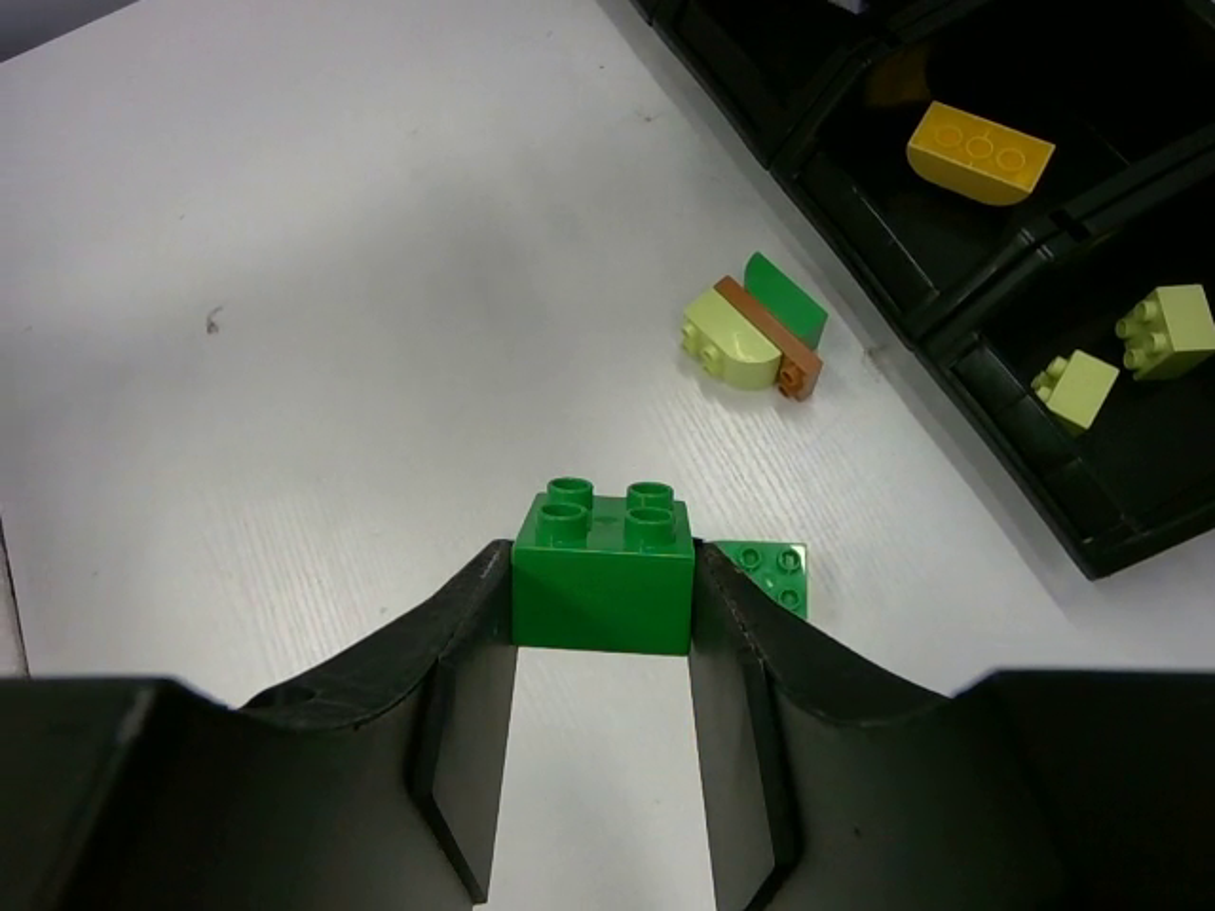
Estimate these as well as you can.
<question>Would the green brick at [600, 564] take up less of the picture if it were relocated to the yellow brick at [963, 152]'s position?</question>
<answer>Yes</answer>
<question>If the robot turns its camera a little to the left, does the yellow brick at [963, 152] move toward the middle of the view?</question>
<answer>No</answer>
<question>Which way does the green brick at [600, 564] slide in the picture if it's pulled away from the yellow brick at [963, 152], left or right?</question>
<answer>Left</answer>
